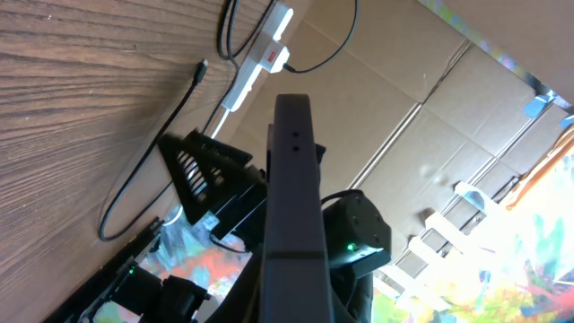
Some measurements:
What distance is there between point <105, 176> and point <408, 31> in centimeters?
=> ~86.4 cm
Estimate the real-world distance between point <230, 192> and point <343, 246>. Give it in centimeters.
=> ~10.9 cm
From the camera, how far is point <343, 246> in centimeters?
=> ~25.6 cm
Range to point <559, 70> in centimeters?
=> ~68.7 cm
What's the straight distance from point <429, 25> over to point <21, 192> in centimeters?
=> ~95.9 cm
